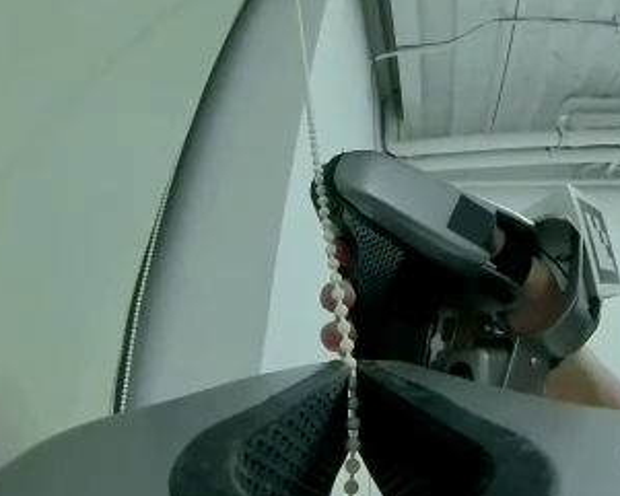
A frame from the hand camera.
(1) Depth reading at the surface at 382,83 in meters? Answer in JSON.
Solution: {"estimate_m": 1.67}
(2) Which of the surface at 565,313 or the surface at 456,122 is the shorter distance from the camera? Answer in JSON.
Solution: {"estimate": "surface at 565,313"}
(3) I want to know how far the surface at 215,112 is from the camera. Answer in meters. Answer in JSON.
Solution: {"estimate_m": 0.49}
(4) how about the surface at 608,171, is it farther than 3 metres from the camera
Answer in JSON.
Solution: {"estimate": false}
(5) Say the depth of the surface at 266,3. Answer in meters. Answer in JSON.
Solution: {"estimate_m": 0.60}
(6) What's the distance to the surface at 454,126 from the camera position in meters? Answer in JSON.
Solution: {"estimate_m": 1.93}
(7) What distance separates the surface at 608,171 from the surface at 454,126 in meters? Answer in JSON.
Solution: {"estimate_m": 1.15}
